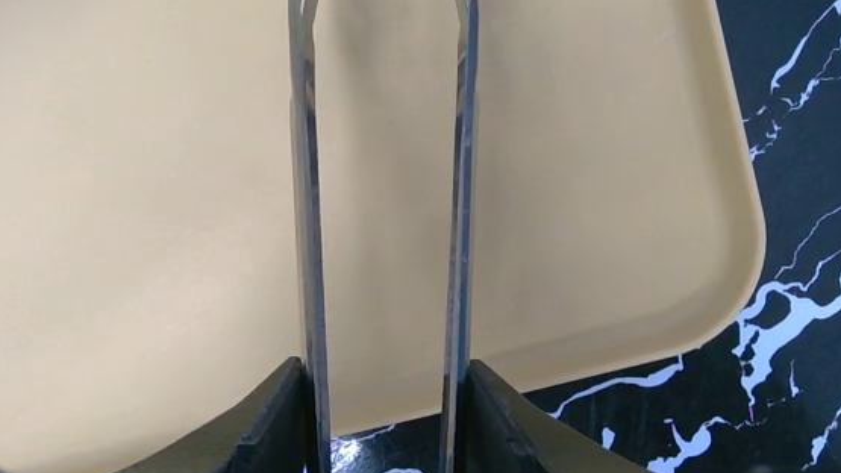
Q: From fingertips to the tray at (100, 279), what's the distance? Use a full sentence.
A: Measured at the fingertips, my distance to the tray is 10.7cm.
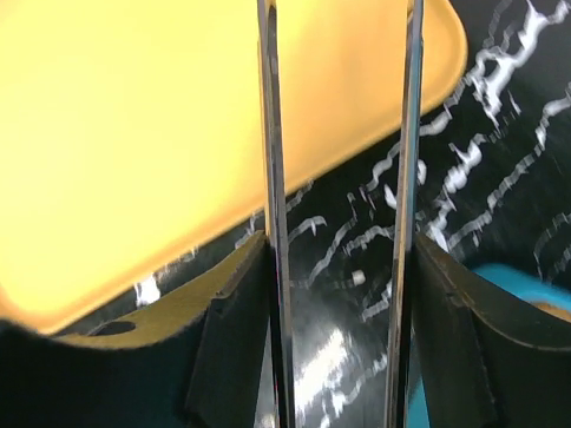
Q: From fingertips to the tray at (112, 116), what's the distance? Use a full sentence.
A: Measured at the fingertips, my distance to the tray at (112, 116) is 18.1cm.
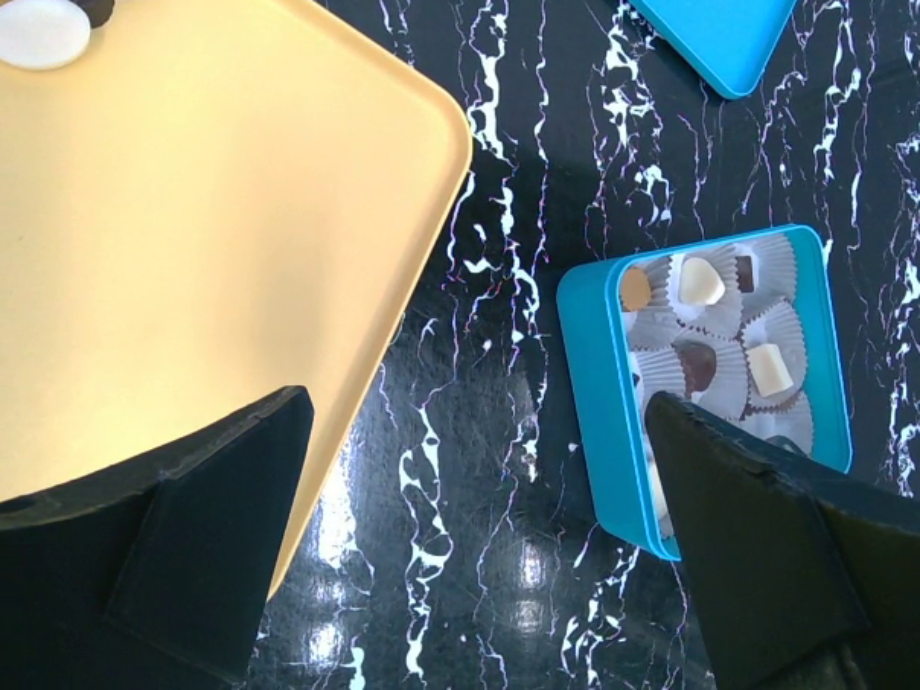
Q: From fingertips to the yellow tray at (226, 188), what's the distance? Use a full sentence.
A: Measured at the fingertips, my distance to the yellow tray is 21.4cm.
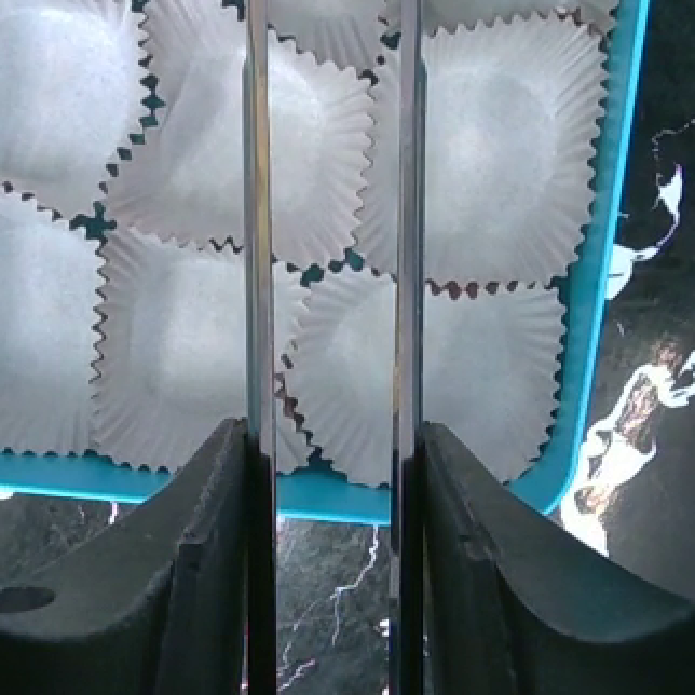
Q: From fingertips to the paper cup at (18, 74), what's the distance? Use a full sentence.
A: Measured at the fingertips, my distance to the paper cup at (18, 74) is 14.7cm.
